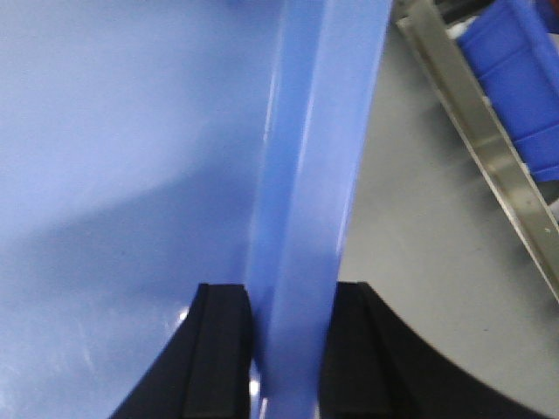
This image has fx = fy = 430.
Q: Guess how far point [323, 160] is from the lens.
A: About 9.9 cm.
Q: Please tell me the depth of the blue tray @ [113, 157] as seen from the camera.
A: Around 14.8 cm.
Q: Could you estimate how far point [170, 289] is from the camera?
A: 15.2 cm from the camera.
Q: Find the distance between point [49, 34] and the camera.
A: Depth: 15.3 cm.
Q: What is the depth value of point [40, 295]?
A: 14.9 cm.
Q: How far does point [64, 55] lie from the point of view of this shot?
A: Somewhere near 15.1 cm.
